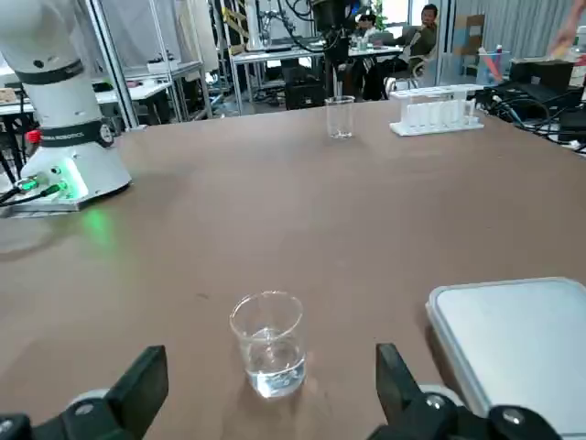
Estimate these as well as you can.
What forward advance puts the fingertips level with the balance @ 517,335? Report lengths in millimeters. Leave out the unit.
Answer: 126
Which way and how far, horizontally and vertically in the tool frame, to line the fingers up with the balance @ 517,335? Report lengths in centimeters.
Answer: right: 19.0; down: 5.3
